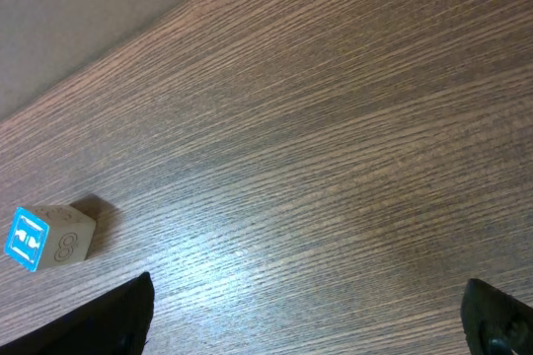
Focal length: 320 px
How far left/right must the TCP travel to sit in line with the cube at pixel (50, 233)? Left: 5.7 inches
How far is the cube at pixel (50, 233) beyond where the jaws currently end, along the gripper axis? ~3.0 inches
